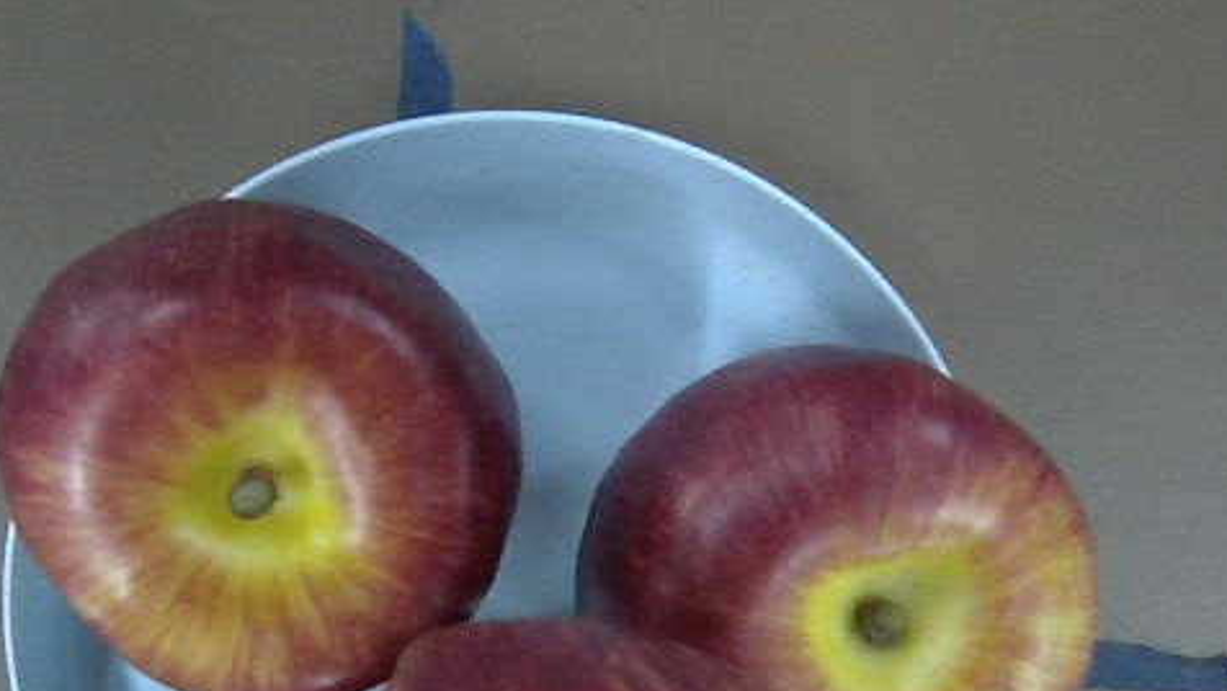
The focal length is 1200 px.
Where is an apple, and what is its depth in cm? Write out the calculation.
Pixel: (259, 426)
Edge pixels: (63, 592), (454, 302)
Size in the image = sqrt((454 - 63)^2 + (592 - 302)^2) = 487 px
True size: about 6.8 cm
Depth = focal length * true size / size in the image = 1200 * 6.8 / 487 = 16.8 cm
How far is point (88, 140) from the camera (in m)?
0.22
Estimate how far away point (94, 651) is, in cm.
22.8
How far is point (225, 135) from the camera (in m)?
0.22
